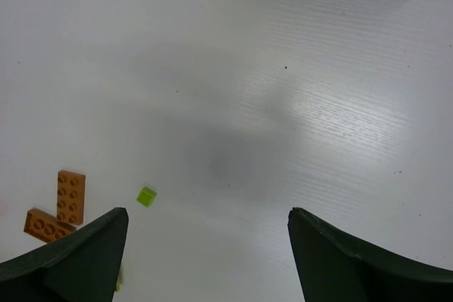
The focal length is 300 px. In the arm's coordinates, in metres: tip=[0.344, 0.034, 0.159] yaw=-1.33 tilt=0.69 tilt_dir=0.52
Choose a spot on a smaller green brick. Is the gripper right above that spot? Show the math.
Smaller green brick: pixel (147, 197)
Going straight down, the gripper lands at: (245, 158)
Offset right in the image ~ -0.110 m
Offset up in the image ~ -0.046 m
Image right, in the arm's axes = (cos(yaw), sin(yaw)) = (cos(-1.33), sin(-1.33)) = (0.238, -0.971)
Image up, in the arm's axes = (-sin(yaw), cos(yaw)) = (0.971, 0.238)
Move = offset right * image right + offset up * image up = -0.110 * (0.238, -0.971) + (-0.046) * (0.971, 0.238) = (-0.071, 0.096) m
Target = tip + move = (0.344, 0.034) + (-0.071, 0.096) = (0.273, 0.130) m
Distance to move = sqrt((-0.071)**2 + 0.096**2) = 0.119 m
Lined up (within 0.02 m)? 0.119 >= 0.02, so no
